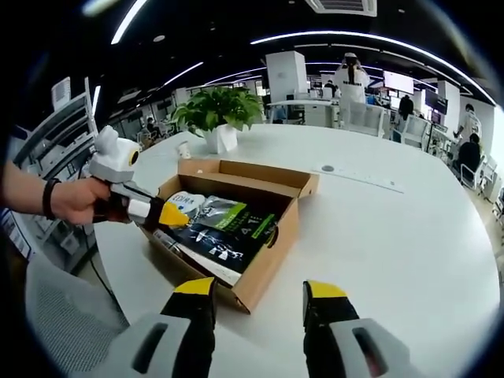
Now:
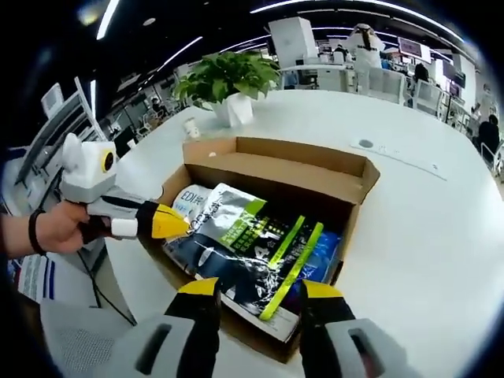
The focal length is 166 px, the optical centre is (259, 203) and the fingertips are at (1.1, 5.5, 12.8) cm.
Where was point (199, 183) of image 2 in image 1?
[188, 190]
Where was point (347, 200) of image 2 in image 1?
[288, 195]
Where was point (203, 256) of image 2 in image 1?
[197, 238]
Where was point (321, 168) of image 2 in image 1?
[283, 185]
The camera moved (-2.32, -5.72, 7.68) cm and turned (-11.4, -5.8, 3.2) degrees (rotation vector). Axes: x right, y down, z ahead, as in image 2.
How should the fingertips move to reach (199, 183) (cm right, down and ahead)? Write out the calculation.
In image 1: (188, 190)
Lens distortion: small
With the camera's turn undone = (188, 190) rotated by (11.4, 5.8, -3.2) degrees = (204, 161)
Disparity in y = 161 - 183 = -22 px
Pixels from centre = 161 - 203 = -42 px
Depth = (focal length * move down - pixels from centre * move ahead) / disparity = (166 * (-5.72) - (-42) * 7.68) / (-22) = (-949.52 - (-322.56)) / (-22) = -626.96 / (-22) = 28.5 cm
Right of the camera: about -10.7 cm
Down from the camera: about -3.7 cm
From the fingertips = (right, down, depth) - fingertips = (-10.7, -3.7, 28.5) - (1.1, 5.5, 12.8) = (-11.8, -9.2, 15.7) cm
Would the fingertips close on that exact spot? no
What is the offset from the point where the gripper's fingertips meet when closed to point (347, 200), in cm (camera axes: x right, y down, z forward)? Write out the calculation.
In image 1: (288, 195)
Lens distortion: too large to triangulate
Depth: about 14.6 cm
Right of the camera: about 8.7 cm
Down from the camera: about -0.3 cm
From the fingertips = (right, down, depth) - fingertips = (8.7, -0.3, 14.6) - (1.1, 5.5, 12.8) = (7.6, -5.8, 1.8) cm
Would the fingertips close on that exact spot? no
